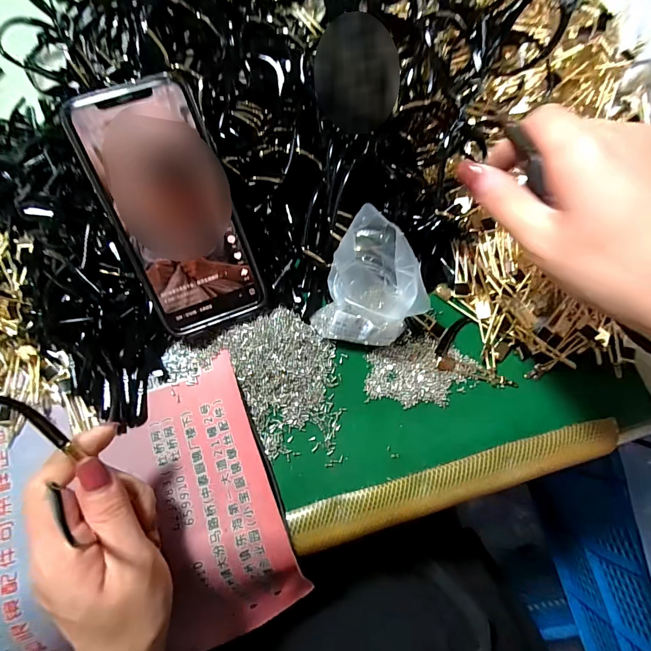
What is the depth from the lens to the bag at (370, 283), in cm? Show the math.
Edges: (372, 205), (324, 338)
True size across the view ≈ 10.2 cm
Size in pixels = √((372 - 324)² + (338 - 205)²) = 141 px
Focal length ≈ 370 px
Depth = focal length × true size / size in pixels = 370 × 10.2 / 141 = 26.8 cm
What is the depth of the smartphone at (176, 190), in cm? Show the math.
Edges: (115, 85), (218, 326)
True size across the view ≈ 17.9 cm
Size in pixels = √((218 - 115)² + (326 - 85)²) = 262 px
Depth = focal length × true size / size in pixels = 370 × 17.9 / 262 = 25.3 cm
